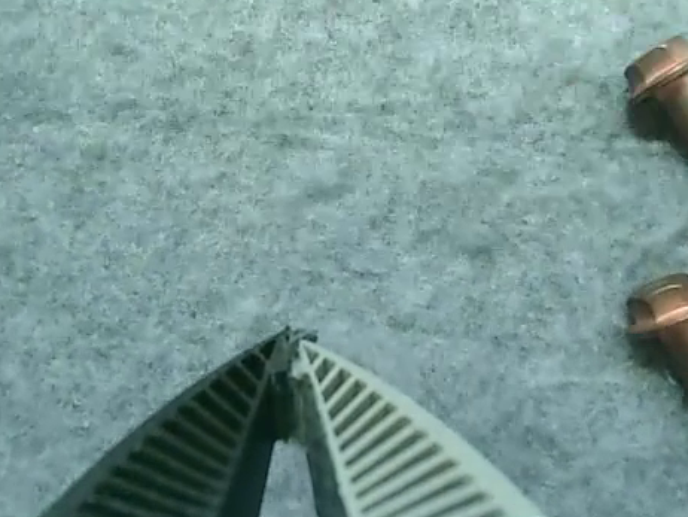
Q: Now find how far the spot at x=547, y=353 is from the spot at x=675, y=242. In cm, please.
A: That's roughly 4.3 cm.
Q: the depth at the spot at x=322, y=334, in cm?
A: The camera is 17.4 cm from the spot at x=322, y=334.
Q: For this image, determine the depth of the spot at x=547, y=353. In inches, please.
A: Somewhere near 6.7 in.
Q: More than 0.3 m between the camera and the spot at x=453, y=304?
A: No
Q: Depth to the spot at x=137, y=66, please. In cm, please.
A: Looks like 19.0 cm.
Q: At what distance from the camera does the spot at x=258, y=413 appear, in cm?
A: Around 11.0 cm.
